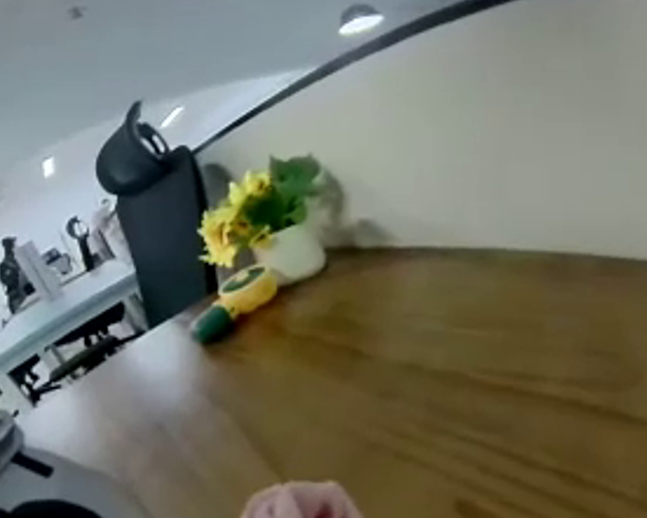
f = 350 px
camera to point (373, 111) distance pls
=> Around 475 mm.
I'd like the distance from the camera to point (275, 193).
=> Around 511 mm.
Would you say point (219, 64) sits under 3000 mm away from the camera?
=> Nope.
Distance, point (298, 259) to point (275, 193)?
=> Around 99 mm.
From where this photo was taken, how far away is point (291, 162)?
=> Around 536 mm.
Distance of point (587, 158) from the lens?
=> Around 317 mm.
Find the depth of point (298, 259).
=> Around 519 mm.
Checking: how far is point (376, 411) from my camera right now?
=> Around 226 mm.
